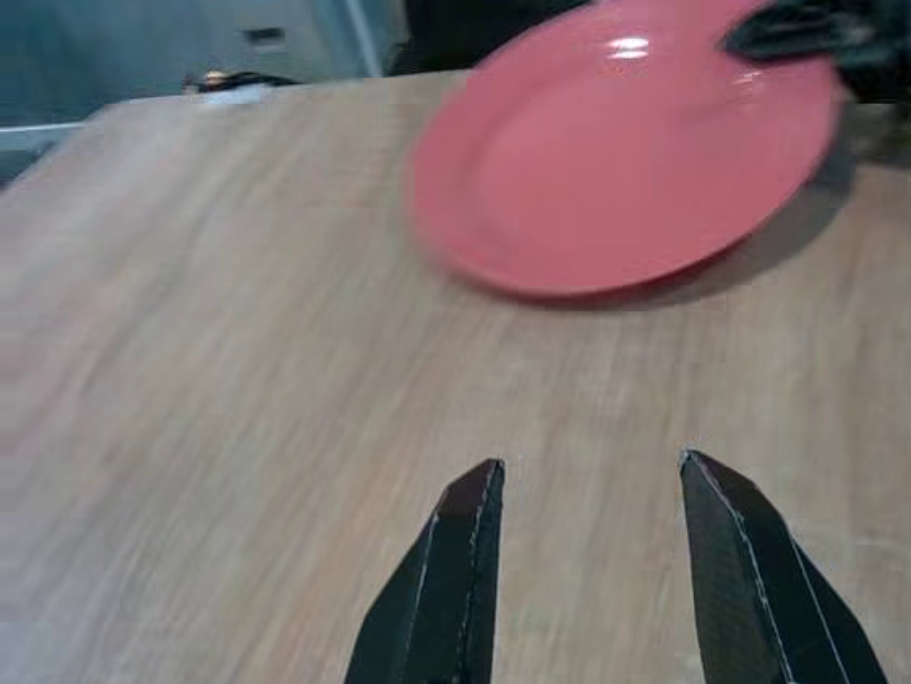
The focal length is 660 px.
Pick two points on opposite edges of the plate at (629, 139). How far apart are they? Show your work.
Actual size ≈ 21.8 cm
Edge pixels: (412, 212), (832, 72)
Size in pixels = √((832 − 412)² + (212 − 72)²) = 443 px
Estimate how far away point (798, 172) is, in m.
0.286
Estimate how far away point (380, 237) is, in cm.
38.0
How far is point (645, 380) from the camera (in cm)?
26.9
